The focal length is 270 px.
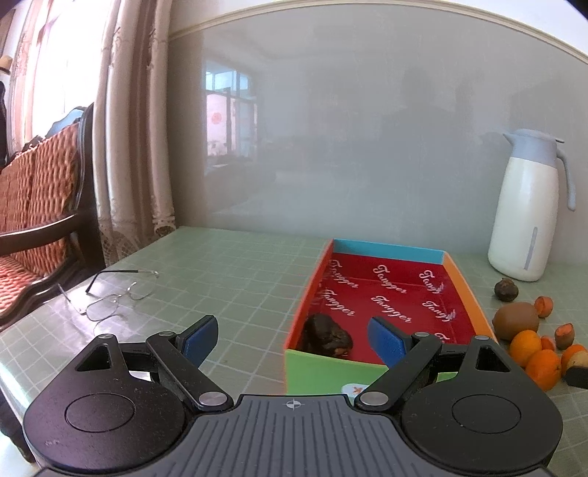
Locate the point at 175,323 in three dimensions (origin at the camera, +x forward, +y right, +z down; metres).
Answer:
(0.289, -0.136, 0.079)

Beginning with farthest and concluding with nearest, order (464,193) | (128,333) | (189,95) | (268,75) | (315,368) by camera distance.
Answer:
(189,95) > (268,75) > (464,193) > (128,333) > (315,368)

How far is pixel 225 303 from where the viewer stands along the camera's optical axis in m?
0.334

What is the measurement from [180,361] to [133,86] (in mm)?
710

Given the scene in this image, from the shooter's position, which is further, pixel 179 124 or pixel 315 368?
pixel 179 124

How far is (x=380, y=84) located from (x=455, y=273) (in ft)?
1.290

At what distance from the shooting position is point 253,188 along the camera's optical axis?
608 millimetres

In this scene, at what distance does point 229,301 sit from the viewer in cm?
33.9

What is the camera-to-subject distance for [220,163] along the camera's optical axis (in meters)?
0.612

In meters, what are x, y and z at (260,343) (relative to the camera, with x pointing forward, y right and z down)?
(0.266, -0.034, 0.091)

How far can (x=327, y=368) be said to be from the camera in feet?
0.559

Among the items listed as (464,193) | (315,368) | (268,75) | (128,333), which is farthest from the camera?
(268,75)

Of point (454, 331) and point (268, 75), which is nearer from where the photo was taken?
point (454, 331)

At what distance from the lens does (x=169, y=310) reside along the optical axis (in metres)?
0.310

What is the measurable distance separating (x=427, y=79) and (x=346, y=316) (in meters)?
0.477

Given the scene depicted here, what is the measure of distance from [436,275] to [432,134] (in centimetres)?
29.0

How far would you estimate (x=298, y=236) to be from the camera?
61.3 centimetres

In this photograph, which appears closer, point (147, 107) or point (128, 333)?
point (128, 333)

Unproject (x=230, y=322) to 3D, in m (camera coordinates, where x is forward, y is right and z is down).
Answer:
(0.298, -0.072, 0.077)

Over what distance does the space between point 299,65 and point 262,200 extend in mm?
317

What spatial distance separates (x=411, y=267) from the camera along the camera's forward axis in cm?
36.8

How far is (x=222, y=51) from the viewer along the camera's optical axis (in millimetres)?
509

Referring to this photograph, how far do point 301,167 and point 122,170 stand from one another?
1.394 ft
